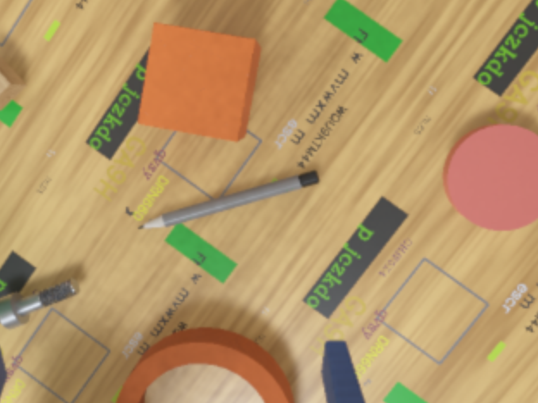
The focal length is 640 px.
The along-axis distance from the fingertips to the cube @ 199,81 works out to 19.0 centimetres.
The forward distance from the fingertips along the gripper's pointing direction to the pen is 19.5 centimetres.
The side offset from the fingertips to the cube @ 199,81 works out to 0.3 centimetres to the right.
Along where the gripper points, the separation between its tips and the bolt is 17.5 centimetres.
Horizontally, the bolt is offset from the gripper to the left.
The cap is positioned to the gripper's right.
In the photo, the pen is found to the right of the gripper.
